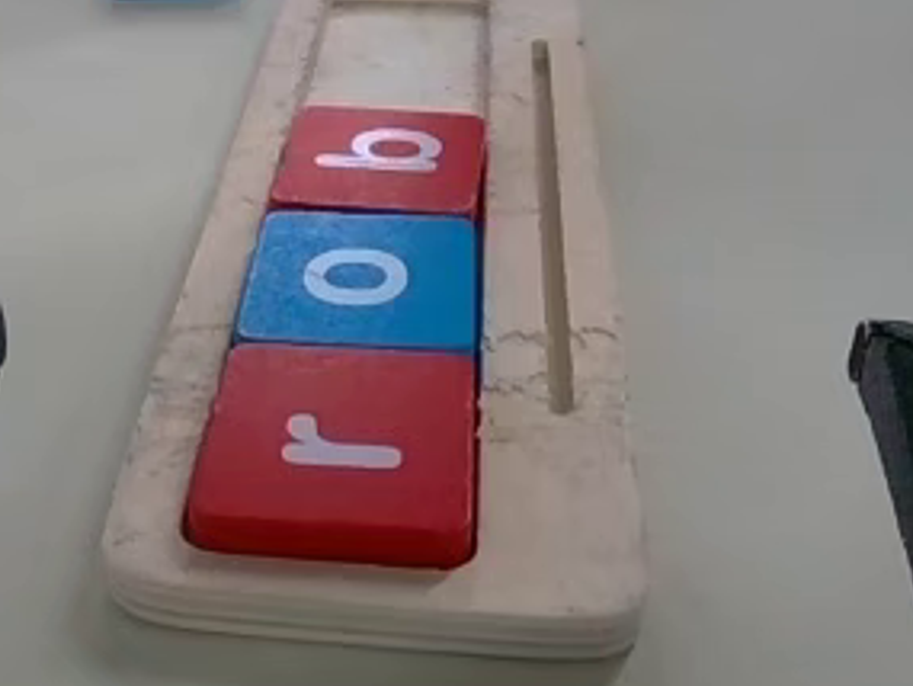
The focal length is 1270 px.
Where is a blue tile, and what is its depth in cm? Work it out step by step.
Position in the image: (337, 280)
Edge pixels: (250, 275), (477, 285)
Size in pixels = √((477 - 250)² + (285 - 275)²) = 227 px
True size ≈ 2.8 cm
Distance = focal length · true size / size in pixels = 1270 · 2.8 / 227 = 15.7 cm
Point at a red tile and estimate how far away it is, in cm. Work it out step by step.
Position in the image: (337, 456)
Edge pixels: (203, 448), (471, 462)
Size in pixels = √((471 - 203)² + (462 - 448)²) = 268 px
True size ≈ 2.8 cm
Distance = focal length · true size / size in pixels = 1270 · 2.8 / 268 = 13.3 cm
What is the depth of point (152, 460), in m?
0.139
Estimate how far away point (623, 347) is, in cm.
15.5
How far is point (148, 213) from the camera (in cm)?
19.8
